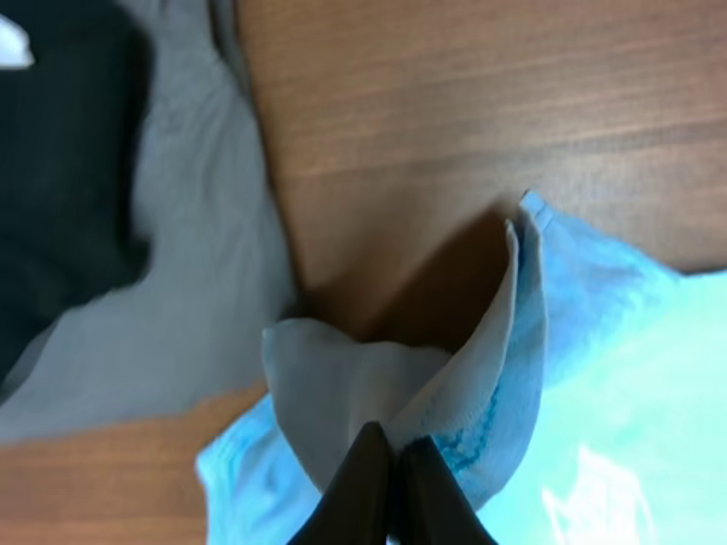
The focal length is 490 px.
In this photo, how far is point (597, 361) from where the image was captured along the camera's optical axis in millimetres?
266

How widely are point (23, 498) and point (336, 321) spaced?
0.260 meters

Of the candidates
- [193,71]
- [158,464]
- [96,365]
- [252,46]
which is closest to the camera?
[193,71]

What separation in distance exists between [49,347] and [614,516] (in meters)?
0.323

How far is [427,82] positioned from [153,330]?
0.652 ft

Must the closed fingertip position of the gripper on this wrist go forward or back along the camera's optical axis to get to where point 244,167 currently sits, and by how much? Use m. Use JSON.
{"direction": "forward", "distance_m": 0.161}

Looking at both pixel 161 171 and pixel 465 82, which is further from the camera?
pixel 465 82

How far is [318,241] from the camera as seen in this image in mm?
296

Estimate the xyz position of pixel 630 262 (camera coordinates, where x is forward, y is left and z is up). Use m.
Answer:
(0.257, -0.146, 0.005)

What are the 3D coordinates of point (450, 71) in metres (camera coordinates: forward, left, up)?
(0.273, -0.049, 0.113)

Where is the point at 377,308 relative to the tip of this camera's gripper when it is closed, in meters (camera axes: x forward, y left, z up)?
(0.197, -0.003, 0.013)

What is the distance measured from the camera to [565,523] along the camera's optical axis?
0.908ft

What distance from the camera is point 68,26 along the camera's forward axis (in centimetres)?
22.1

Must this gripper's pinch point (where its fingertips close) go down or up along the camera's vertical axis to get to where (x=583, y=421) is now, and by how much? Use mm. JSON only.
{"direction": "down", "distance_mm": 51}

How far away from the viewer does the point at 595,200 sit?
10.30 inches

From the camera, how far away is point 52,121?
217mm

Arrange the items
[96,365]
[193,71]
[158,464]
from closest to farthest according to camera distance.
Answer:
[193,71] → [96,365] → [158,464]

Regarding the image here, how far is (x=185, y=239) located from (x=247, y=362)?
7.1cm

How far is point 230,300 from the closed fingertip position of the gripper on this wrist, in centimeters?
17.8

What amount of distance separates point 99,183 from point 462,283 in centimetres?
18.8

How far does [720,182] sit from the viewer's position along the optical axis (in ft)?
0.813

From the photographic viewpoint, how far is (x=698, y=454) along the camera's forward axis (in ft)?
0.853

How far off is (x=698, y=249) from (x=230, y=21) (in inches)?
11.41

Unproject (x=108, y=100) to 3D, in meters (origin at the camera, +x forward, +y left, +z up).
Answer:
(0.226, 0.113, 0.076)

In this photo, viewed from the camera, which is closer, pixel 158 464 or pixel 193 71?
pixel 193 71

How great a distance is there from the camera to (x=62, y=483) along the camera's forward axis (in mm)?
347
